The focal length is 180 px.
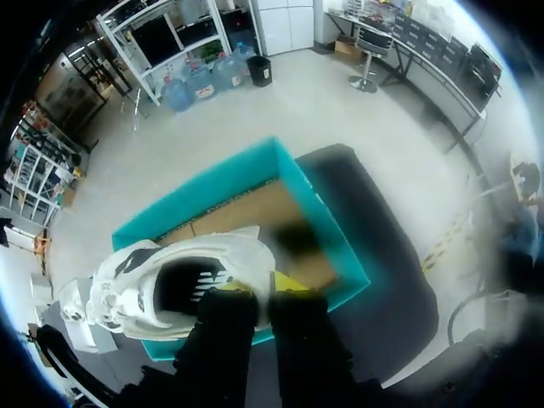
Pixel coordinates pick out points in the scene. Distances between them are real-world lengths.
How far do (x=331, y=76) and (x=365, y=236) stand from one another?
2.15 meters

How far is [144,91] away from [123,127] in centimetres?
80.1

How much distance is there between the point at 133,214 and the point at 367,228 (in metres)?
1.86

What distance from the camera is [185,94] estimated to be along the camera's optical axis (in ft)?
5.17

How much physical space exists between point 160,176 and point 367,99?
2.28m

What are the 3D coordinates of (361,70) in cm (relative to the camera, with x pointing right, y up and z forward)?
(130.3, 184.7, 166.7)

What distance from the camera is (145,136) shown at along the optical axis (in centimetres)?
172.5

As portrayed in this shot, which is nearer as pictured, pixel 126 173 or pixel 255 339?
pixel 255 339

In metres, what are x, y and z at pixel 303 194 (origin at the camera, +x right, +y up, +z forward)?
(0.066, 0.021, 0.313)

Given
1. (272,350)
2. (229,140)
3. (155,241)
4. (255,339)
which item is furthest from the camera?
(229,140)

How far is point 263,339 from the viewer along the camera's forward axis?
197mm

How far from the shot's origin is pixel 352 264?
23.9 cm

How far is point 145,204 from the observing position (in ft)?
4.69

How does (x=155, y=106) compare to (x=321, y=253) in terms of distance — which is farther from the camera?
(x=155, y=106)

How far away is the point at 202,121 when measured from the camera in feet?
5.28

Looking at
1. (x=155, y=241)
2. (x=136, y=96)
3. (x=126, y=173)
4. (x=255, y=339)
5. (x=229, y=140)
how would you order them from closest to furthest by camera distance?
(x=255, y=339) → (x=155, y=241) → (x=229, y=140) → (x=126, y=173) → (x=136, y=96)

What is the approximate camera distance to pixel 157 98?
1.84m

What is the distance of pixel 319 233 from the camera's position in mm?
342

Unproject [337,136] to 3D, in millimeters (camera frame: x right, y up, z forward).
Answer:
(599, 584, 1342)

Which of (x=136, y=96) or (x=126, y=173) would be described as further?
(x=136, y=96)

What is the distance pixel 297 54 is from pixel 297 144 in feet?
5.91

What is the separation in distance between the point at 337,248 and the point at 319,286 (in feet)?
0.38

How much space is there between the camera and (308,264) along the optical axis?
360 mm
